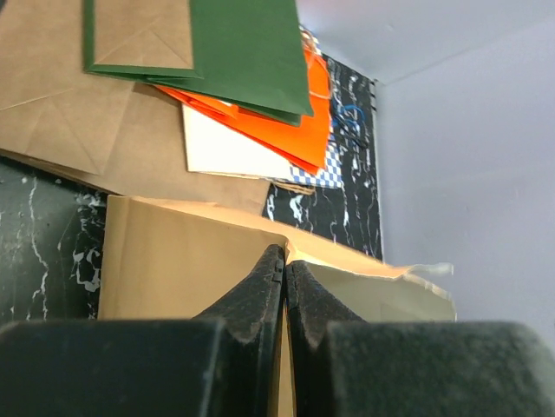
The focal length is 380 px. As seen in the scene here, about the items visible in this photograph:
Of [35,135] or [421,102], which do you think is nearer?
[35,135]

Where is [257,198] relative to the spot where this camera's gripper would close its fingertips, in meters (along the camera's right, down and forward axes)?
(-0.028, -0.031, 0.320)

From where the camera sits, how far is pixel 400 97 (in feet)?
2.608

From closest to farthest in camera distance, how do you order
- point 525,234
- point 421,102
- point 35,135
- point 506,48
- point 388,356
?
point 388,356 < point 35,135 < point 525,234 < point 506,48 < point 421,102

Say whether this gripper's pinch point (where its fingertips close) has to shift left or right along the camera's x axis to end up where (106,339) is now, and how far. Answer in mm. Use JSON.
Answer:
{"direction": "left", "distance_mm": 18}

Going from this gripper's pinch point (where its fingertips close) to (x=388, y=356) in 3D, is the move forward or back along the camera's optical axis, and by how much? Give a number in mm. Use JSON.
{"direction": "back", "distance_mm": 118}

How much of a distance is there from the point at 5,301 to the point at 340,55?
640 millimetres

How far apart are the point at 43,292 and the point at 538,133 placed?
2.367ft

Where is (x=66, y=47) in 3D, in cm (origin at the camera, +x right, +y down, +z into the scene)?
(-19.4, -14.8, 34.9)

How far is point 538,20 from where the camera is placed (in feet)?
2.015

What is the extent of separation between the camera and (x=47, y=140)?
0.316 m

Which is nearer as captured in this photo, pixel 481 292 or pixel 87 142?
pixel 87 142

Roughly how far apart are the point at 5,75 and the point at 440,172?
67.3 centimetres

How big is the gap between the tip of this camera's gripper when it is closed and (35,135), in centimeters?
27.2

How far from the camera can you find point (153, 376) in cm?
3.1

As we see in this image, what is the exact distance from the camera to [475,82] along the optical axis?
68.3 cm

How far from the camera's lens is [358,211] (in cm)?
69.2

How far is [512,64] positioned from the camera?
64.0cm

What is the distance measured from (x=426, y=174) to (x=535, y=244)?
0.754ft

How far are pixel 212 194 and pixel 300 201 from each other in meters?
0.194

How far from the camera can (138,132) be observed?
384 mm

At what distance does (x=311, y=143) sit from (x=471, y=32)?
0.393 metres

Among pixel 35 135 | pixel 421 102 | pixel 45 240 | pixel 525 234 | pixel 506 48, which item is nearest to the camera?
pixel 35 135

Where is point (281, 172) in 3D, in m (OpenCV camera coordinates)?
(0.006, -0.047, 0.492)

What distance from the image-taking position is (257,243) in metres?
0.159

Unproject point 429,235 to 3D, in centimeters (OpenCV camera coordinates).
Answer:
(29.6, 5.3, 71.6)

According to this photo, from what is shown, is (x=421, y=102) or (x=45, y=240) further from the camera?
(x=421, y=102)
